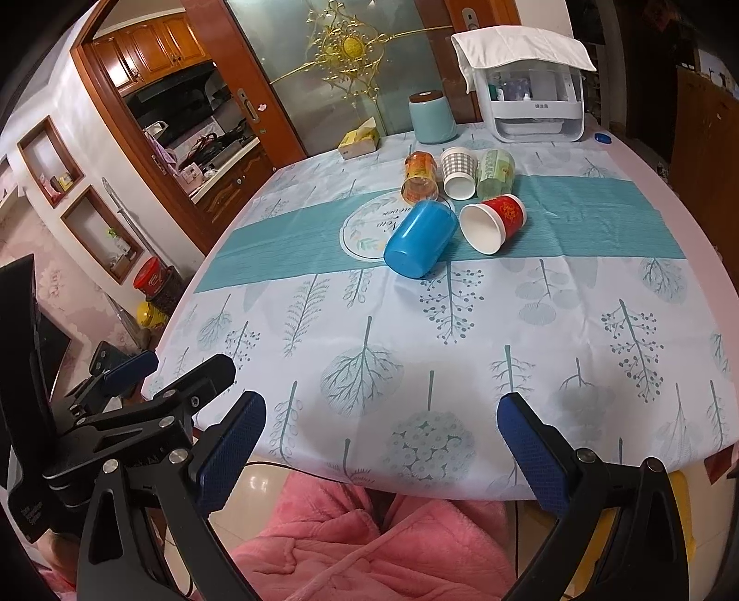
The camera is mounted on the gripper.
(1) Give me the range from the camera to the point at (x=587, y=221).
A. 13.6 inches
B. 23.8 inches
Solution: A. 13.6 inches
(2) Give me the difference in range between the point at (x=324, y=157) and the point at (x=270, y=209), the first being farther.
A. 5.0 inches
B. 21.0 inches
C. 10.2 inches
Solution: A. 5.0 inches
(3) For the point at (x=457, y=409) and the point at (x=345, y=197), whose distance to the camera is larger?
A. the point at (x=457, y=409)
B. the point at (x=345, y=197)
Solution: B. the point at (x=345, y=197)
